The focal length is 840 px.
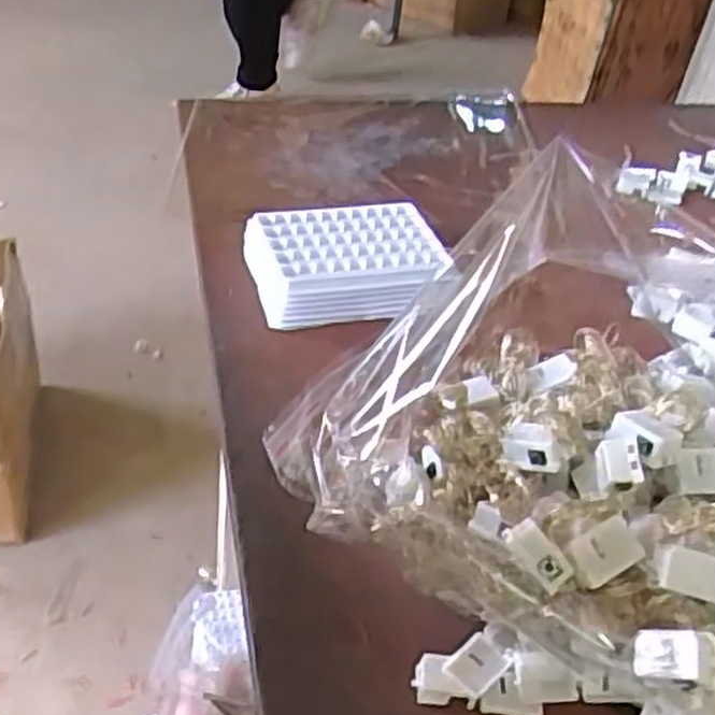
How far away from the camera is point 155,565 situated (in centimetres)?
120.2

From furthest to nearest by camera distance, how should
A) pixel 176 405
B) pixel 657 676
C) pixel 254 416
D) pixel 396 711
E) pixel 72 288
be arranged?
pixel 72 288 > pixel 176 405 > pixel 254 416 > pixel 396 711 > pixel 657 676

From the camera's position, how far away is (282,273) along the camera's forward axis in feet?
1.79

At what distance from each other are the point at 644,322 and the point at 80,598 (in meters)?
0.90

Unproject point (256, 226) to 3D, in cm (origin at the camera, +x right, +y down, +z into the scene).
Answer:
(-7.2, -9.3, 59.0)

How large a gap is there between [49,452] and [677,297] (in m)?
1.18

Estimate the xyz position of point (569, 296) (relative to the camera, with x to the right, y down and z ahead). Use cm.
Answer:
(15.8, -4.6, 63.6)

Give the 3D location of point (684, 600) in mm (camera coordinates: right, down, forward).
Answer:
(124, 92, 326)

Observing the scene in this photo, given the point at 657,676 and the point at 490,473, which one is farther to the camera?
the point at 490,473

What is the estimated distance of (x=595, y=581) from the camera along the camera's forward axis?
0.33 m

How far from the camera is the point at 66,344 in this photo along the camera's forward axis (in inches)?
64.76

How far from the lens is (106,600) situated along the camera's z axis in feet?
3.85

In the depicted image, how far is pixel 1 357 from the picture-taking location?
1.14m

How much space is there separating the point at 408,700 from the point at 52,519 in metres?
1.19

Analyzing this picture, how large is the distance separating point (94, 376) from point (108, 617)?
57.4 centimetres

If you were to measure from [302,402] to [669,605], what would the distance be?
0.546 feet

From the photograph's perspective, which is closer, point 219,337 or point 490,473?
point 490,473

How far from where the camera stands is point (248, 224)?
598 millimetres

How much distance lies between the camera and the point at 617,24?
54.81 inches

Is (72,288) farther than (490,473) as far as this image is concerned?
Yes

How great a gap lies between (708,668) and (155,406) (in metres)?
1.36

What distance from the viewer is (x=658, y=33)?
1.45m

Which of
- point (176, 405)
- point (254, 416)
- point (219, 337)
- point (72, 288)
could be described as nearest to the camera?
point (254, 416)
